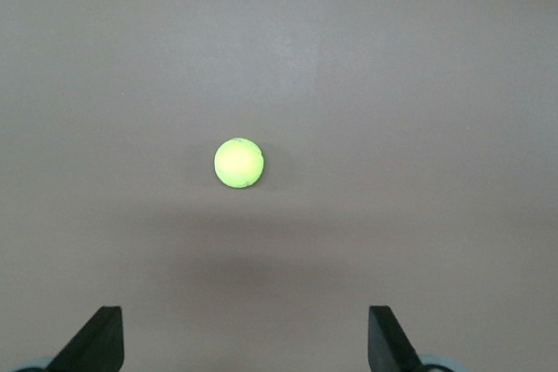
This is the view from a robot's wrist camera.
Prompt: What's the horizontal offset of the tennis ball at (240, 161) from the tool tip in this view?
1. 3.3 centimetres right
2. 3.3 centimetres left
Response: 2

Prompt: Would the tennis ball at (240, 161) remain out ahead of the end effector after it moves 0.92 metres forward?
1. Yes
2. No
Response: 2

